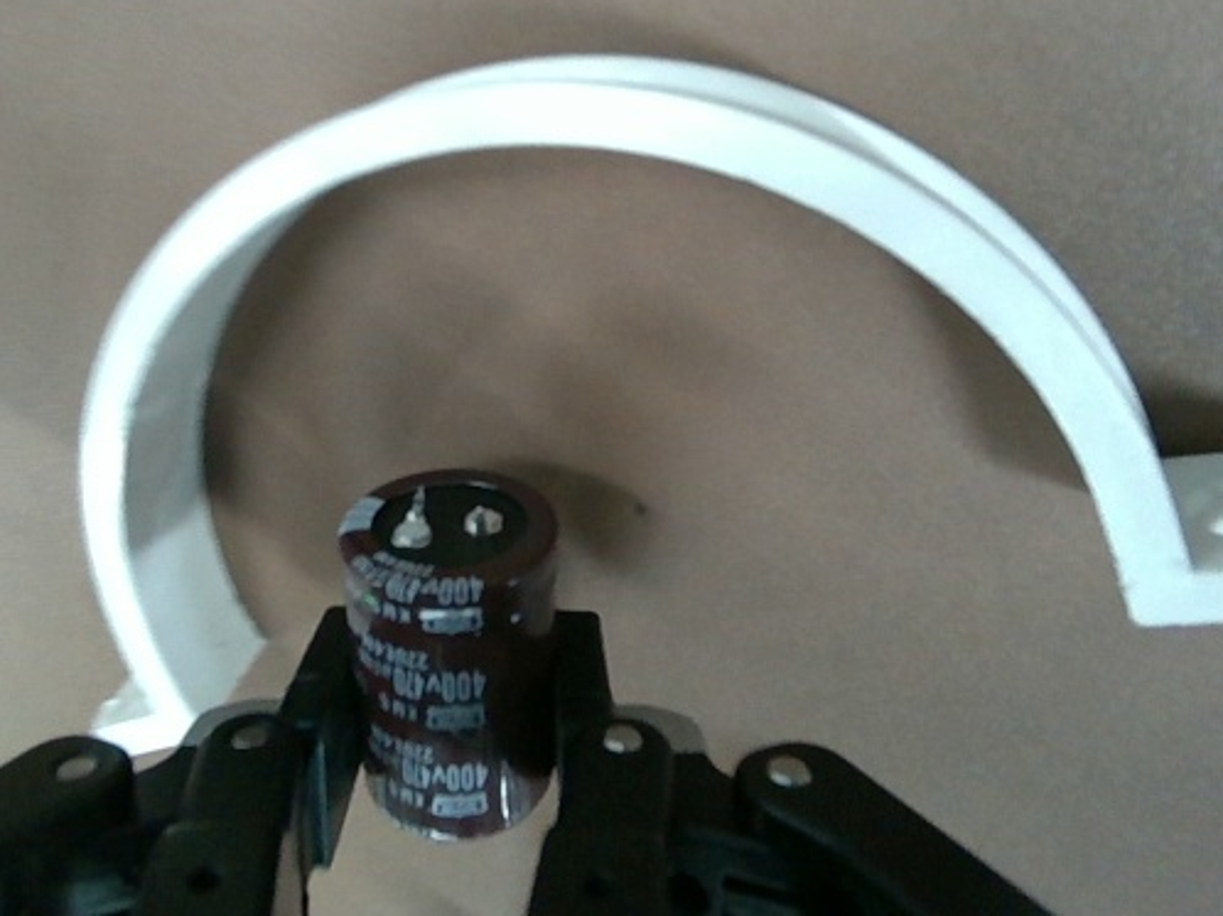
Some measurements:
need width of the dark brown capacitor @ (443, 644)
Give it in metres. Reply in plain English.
Measured across, the dark brown capacitor @ (443, 644) comes to 0.028 m.
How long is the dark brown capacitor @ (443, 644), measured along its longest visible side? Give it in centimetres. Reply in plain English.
The estimated length of the dark brown capacitor @ (443, 644) is 5.3 cm.
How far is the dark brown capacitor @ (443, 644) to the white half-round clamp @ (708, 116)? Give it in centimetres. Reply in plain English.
Taking depth into account, the dark brown capacitor @ (443, 644) and the white half-round clamp @ (708, 116) are 7.5 cm apart.
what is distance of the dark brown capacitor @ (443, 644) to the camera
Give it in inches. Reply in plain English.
The camera sees the dark brown capacitor @ (443, 644) at a depth of 5.0 in.
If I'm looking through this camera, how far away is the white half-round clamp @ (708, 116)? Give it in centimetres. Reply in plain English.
Along the camera's viewing axis, the white half-round clamp @ (708, 116) is 10.4 cm out.
